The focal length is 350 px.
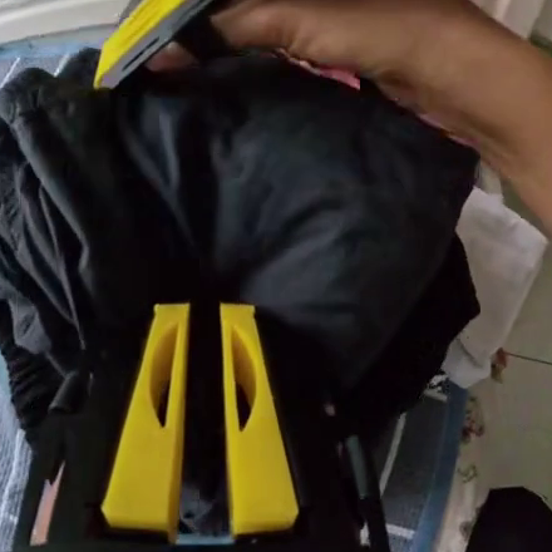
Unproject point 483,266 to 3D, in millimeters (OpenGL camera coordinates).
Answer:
(236, 14, -369)

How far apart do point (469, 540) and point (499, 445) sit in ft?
0.466

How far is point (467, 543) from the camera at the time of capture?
1.188ft

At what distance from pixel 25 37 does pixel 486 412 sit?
3.885ft

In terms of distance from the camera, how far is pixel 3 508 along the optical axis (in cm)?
33.4

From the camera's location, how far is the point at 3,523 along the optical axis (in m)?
0.326

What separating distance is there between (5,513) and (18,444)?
117 millimetres

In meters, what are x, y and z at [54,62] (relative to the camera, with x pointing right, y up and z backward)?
(-0.475, 0.508, -0.616)

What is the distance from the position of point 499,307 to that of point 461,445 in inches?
8.22

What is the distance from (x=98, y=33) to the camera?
1.983 ft

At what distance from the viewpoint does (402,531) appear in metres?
0.377

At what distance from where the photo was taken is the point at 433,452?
41.8 cm

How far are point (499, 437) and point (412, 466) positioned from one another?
16.0 centimetres

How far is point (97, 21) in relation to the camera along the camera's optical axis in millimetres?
575

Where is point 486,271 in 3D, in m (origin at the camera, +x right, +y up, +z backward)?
(0.239, 0.009, -0.368)

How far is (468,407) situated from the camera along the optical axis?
0.451 metres

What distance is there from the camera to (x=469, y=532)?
1.224 ft
